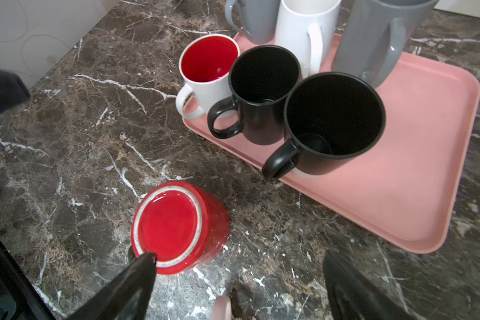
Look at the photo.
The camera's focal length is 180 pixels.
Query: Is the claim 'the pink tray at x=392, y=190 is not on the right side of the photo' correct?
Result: no
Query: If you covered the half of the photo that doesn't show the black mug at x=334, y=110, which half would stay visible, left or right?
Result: right
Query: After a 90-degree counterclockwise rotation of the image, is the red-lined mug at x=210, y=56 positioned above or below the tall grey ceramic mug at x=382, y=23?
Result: below
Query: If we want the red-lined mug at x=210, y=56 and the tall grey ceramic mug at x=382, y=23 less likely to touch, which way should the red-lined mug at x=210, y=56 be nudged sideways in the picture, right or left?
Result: left
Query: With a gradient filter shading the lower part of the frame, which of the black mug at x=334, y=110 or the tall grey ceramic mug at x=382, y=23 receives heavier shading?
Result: the black mug
